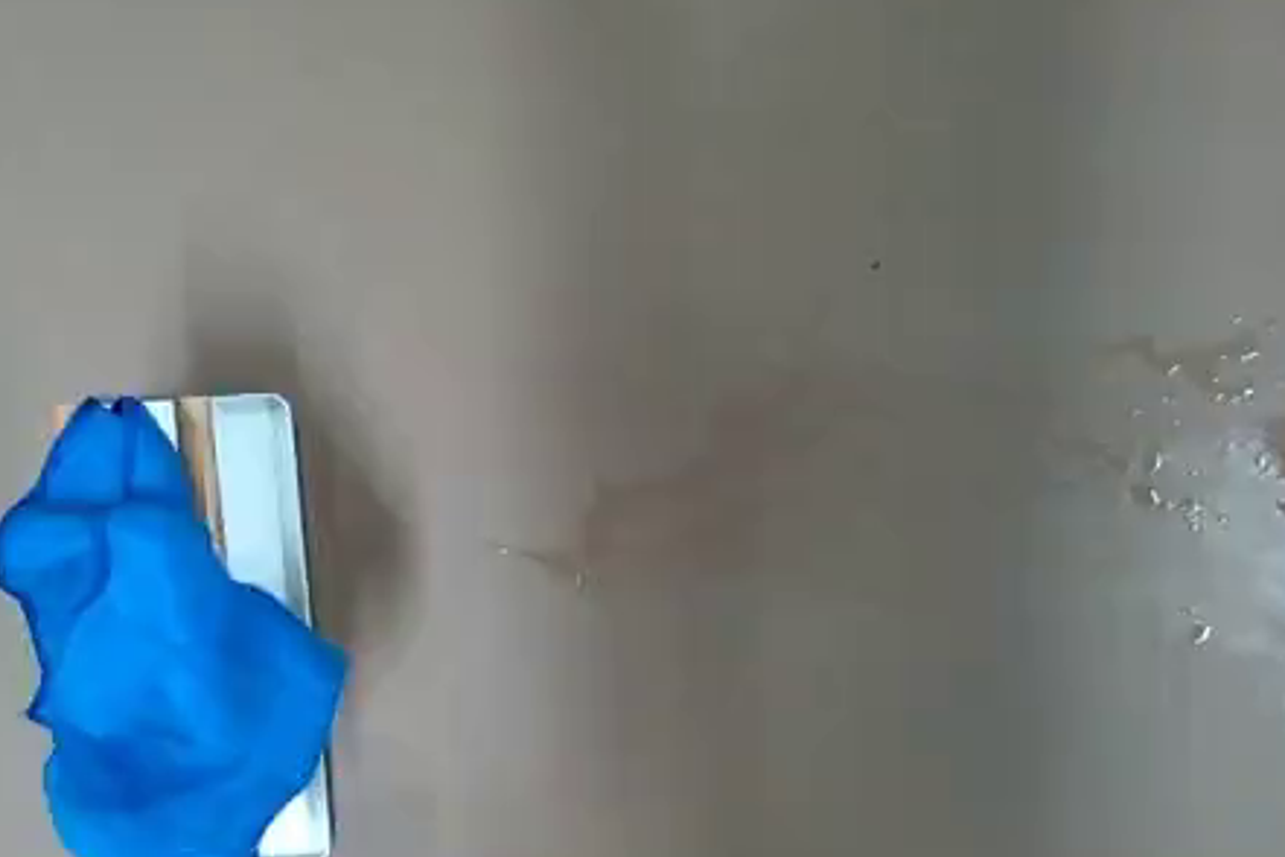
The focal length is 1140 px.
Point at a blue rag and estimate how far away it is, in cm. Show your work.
Position in the image: (187, 698)
Edges: (12, 512), (264, 826)
Span in the image = sqrt((264 - 12)**2 + (826 - 512)**2) = 403 px
Real span ~ 15.2 cm
Distance from the camera = focal length * real span / span in the image = 1140 * 15.2 / 403 = 43.0 cm
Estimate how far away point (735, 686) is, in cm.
58.7
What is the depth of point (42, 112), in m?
0.525
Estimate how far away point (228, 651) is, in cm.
41.4
